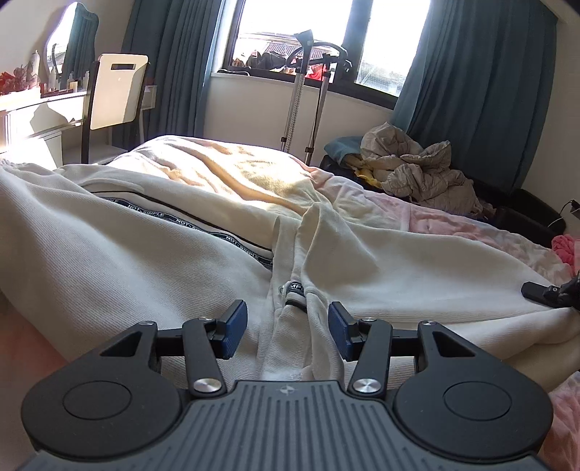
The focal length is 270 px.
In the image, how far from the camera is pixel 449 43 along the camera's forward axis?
111.7 cm

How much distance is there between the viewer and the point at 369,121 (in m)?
1.546

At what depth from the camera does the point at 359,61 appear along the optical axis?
145.3 cm

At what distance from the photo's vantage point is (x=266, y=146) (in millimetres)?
1658

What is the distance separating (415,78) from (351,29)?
1.776 ft

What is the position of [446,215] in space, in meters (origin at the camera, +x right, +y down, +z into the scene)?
(0.387, -0.065, 0.577)

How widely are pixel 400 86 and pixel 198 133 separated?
138.6 centimetres

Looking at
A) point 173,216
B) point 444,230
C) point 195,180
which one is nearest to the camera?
point 173,216

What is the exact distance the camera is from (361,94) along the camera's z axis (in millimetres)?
1520

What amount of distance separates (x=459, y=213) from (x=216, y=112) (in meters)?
1.537

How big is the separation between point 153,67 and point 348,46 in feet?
4.195

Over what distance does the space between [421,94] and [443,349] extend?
5.534ft

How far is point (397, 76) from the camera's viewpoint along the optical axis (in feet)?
4.834

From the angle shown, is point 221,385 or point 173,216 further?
point 173,216

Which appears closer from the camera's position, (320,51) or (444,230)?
(444,230)

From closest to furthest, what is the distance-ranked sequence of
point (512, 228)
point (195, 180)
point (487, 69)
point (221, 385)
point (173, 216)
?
point (221, 385)
point (173, 216)
point (195, 180)
point (512, 228)
point (487, 69)

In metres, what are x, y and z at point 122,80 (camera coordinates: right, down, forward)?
(-0.723, -0.713, 0.880)

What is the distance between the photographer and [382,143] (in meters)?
1.271

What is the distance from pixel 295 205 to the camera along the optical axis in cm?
38.9

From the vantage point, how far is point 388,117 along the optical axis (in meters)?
1.519

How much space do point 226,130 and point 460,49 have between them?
1.654m

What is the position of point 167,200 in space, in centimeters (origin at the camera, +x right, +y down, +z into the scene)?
(-12.1, -4.3, 25.7)

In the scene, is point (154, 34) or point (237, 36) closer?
point (154, 34)
